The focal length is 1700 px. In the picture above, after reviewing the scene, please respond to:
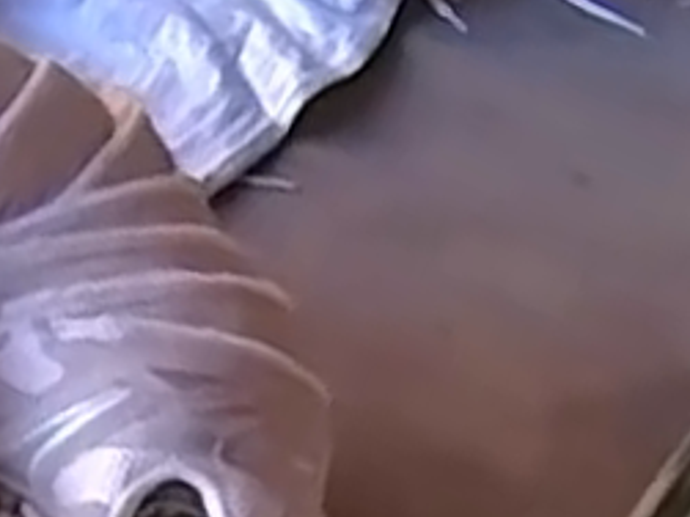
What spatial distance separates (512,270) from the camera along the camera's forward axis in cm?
113.2

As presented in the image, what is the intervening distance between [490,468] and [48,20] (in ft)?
1.721

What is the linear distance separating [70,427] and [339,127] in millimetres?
556

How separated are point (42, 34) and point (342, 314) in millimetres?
364

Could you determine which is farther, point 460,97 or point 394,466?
point 460,97

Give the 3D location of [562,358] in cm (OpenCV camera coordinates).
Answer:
(13.8, 6.4, 107.4)

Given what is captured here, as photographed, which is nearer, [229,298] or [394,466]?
[229,298]

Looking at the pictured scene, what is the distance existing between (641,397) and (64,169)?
43.5 cm

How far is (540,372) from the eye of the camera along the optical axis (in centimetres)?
106.8

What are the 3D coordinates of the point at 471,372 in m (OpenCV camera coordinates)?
(0.080, 0.072, 1.070)

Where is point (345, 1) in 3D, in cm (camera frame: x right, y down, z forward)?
(0.0, -19.4, 127.8)

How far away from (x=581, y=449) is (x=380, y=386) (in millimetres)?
133

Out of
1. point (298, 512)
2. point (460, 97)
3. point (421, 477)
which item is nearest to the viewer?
point (298, 512)

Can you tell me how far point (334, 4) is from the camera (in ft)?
4.189

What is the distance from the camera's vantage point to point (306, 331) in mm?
1089

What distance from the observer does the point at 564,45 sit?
4.242ft

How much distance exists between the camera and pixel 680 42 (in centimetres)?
129.1

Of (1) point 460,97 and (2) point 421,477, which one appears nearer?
(2) point 421,477

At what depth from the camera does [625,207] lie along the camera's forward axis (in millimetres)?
1163

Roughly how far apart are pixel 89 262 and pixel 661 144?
1.906ft

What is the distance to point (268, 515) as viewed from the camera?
687mm

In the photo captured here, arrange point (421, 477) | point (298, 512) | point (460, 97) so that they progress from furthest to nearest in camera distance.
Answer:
point (460, 97) → point (421, 477) → point (298, 512)

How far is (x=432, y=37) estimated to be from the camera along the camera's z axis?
1.293m
